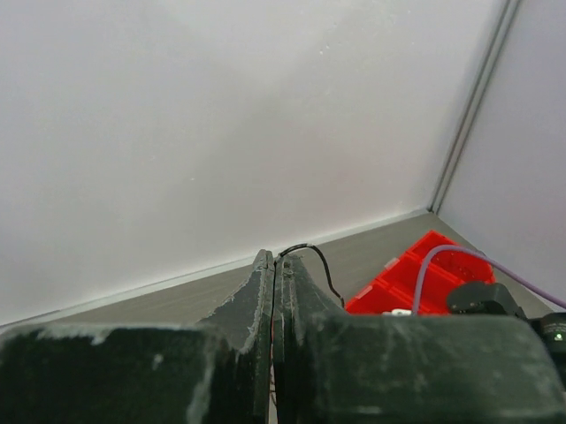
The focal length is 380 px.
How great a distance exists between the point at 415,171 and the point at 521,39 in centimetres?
37.5

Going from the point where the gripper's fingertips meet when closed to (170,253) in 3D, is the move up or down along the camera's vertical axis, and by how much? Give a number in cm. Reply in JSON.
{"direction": "down", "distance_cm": 7.1}

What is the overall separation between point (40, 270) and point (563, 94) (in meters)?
1.085

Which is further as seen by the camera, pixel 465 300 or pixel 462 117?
pixel 462 117

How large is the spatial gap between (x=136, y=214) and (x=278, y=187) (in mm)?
297

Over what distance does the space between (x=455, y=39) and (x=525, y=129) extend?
0.859 feet

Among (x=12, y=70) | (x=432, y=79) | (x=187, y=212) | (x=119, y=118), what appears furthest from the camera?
(x=432, y=79)

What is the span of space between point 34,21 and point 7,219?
0.316 metres

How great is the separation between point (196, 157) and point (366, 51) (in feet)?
1.275

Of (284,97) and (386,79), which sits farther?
(386,79)

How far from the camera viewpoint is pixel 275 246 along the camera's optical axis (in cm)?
94.4

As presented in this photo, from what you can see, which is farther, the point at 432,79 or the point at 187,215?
the point at 432,79

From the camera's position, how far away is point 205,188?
759 millimetres

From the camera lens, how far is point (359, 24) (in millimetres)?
705

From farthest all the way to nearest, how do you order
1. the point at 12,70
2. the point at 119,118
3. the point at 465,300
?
the point at 119,118 > the point at 12,70 > the point at 465,300

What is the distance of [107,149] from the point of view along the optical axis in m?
0.632

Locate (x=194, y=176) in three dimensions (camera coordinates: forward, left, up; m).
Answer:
(0.733, 0.170, 0.068)

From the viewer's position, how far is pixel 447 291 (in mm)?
791

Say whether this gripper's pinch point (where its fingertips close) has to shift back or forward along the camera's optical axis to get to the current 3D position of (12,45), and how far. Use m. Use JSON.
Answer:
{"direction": "forward", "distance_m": 0.352}

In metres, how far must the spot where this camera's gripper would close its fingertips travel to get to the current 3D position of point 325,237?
0.845

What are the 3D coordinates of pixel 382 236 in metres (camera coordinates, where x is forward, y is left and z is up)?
(1.002, -0.262, -0.064)

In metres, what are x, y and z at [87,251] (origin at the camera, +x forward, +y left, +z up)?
(0.723, 0.368, -0.075)

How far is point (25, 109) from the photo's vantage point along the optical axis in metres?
0.548

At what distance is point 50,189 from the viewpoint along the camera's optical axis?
24.72 inches

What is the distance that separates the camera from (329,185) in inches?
35.75

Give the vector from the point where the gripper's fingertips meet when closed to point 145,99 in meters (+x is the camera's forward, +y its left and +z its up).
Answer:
(0.465, 0.219, 0.200)

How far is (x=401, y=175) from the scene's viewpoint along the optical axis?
1003 mm
